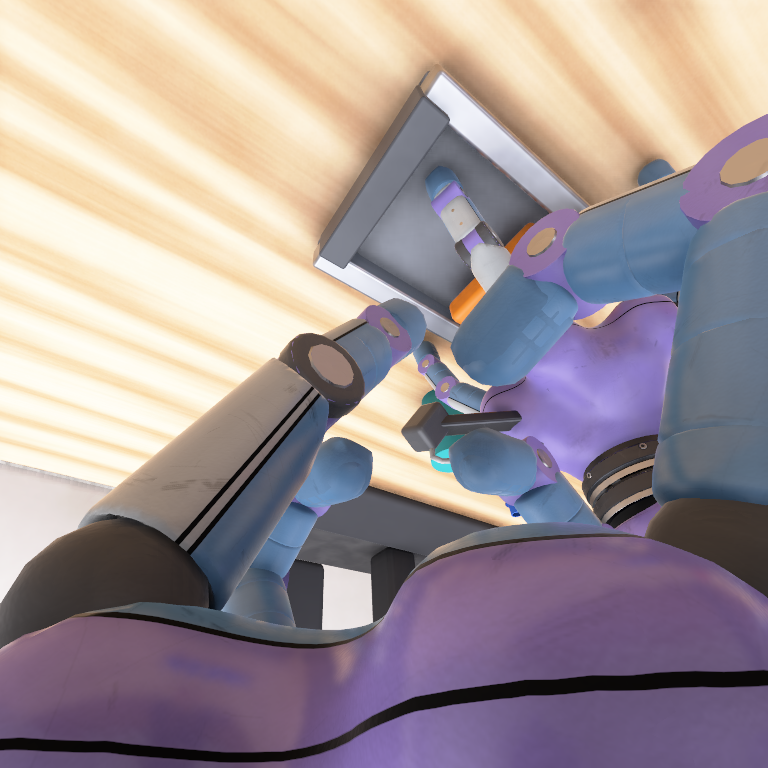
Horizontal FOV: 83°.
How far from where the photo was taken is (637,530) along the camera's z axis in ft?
0.635

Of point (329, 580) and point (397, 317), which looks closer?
point (397, 317)

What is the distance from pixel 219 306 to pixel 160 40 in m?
0.185

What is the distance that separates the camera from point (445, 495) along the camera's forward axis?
643mm

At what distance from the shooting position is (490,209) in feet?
1.059

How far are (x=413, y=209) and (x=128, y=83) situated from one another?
0.193 meters

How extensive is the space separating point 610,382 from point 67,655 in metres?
0.227

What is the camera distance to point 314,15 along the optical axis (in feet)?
0.800

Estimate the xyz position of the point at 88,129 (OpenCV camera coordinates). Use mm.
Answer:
(-189, -163, 277)

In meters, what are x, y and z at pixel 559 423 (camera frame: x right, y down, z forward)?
(0.097, 0.022, 0.238)

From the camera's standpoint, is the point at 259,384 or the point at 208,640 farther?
the point at 259,384

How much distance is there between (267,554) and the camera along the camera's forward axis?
0.513 feet

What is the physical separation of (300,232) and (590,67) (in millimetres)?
219

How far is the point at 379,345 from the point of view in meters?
0.126

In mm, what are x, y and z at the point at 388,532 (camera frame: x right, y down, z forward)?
(7, 233, 679)

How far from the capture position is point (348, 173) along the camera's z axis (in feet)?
1.004

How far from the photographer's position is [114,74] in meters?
0.257

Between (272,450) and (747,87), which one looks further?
(747,87)

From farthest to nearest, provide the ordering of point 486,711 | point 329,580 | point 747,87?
point 329,580 → point 747,87 → point 486,711

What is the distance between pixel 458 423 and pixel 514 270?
15.0 centimetres

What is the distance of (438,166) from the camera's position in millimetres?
294

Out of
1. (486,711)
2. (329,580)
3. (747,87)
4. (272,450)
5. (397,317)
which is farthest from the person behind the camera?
(329,580)

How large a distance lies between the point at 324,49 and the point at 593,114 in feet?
0.587
